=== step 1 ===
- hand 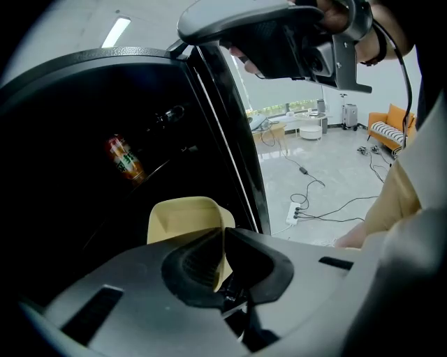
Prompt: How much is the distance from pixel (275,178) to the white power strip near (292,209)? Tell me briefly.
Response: Around 58 cm, point to point.

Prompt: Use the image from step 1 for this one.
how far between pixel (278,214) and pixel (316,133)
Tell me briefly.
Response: About 201 cm.

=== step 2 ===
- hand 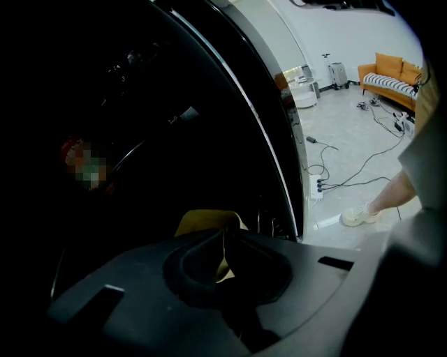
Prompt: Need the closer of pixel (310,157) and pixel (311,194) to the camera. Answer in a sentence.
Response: That's pixel (311,194).

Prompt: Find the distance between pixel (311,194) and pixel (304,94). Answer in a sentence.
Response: I get 226 cm.

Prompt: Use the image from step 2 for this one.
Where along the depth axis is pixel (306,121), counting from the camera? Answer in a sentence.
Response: I'd say 141 cm.

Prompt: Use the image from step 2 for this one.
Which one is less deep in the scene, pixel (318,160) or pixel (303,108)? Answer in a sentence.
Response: Pretty sure it's pixel (318,160).

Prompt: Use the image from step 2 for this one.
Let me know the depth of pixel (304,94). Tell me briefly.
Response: Roughly 153 cm.

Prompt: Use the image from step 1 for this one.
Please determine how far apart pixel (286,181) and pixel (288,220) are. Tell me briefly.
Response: Just about 61 cm.

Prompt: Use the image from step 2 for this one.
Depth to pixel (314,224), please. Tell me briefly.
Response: 63 cm, roughly.

